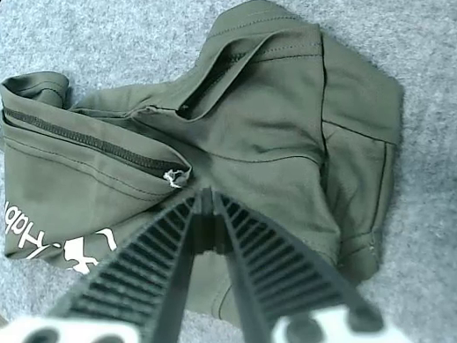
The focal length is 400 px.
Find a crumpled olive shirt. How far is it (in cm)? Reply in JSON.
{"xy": [291, 123], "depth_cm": 23.0}
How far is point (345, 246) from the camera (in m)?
0.207
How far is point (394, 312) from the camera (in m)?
0.205
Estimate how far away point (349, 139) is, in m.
0.215
